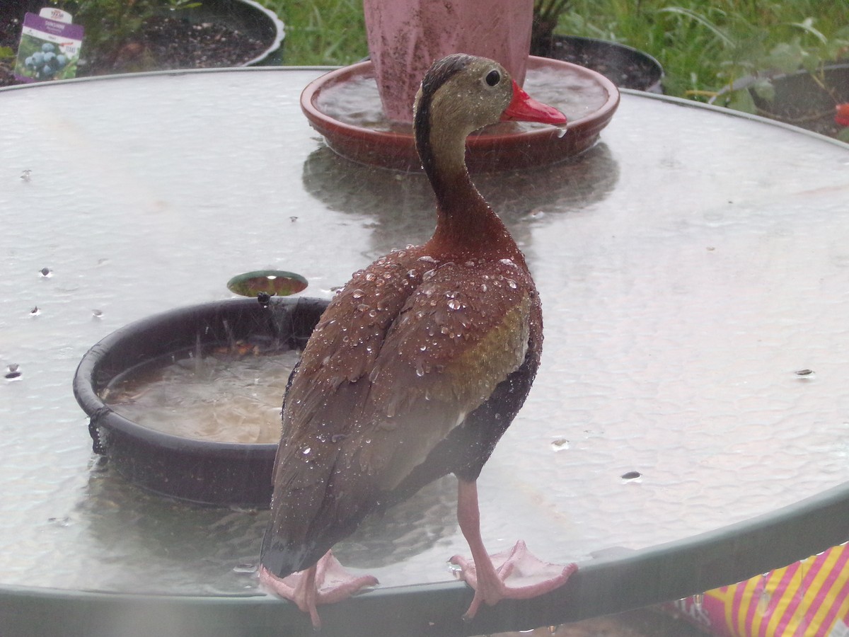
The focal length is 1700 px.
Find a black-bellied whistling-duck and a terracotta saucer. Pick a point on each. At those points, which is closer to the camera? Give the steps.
Black-bellied whistling-duck: pixel (413, 364), depth ≈ 110.0 cm
Terracotta saucer: pixel (487, 148), depth ≈ 168.2 cm
Compare the depths: 110.0 < 168.2
Closer to the camera: black-bellied whistling-duck
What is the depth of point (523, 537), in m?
1.175
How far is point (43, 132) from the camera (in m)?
1.848
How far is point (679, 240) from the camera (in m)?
1.569
